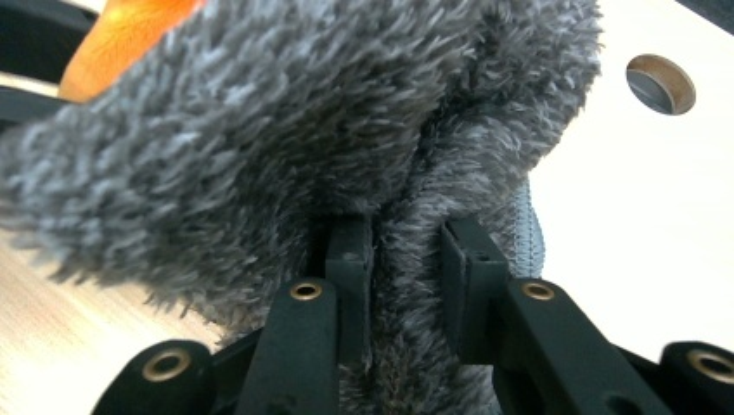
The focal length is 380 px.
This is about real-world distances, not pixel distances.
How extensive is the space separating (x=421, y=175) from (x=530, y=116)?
0.029m

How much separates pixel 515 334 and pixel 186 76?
0.224 ft

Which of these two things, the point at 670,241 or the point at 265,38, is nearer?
the point at 265,38

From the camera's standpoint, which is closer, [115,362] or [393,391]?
[393,391]

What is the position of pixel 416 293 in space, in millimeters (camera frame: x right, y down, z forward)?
(12, 20, 87)

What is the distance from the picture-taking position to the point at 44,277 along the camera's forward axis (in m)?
0.168

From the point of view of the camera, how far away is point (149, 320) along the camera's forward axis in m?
0.168

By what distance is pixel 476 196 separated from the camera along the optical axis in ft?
0.294

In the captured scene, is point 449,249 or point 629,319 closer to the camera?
point 449,249

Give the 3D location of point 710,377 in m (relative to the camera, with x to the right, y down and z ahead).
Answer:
(0.048, 0.024, 0.052)

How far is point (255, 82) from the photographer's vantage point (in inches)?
2.40

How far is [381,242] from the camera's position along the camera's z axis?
90mm

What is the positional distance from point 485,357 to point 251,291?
51mm

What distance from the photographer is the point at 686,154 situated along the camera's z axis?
0.779 ft

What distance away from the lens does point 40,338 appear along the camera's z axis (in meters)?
0.160

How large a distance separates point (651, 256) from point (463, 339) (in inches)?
7.66

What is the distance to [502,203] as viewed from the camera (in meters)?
0.096
